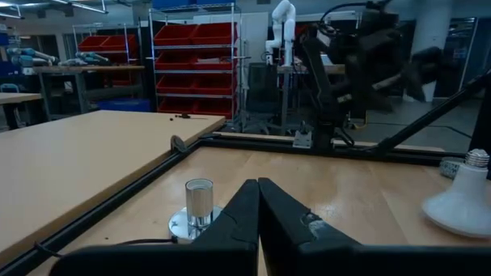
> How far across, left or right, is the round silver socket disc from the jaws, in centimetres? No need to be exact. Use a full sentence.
To be in line with the round silver socket disc, the fingertips should slide 8cm left.
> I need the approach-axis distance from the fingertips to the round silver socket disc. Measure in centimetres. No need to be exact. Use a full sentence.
In the gripper's forward direction, the gap from the tips to the round silver socket disc measures 22cm.
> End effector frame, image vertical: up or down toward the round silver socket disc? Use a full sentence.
Going by the hand-eye camera, the hand must shift toward the round silver socket disc down.
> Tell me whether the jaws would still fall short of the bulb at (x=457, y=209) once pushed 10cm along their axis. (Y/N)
Y
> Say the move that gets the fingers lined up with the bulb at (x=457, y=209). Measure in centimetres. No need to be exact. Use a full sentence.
In the plane at right angles to the fingers, the tool must move to align with the bulb at (x=457, y=209) by 33cm right and 17cm down.
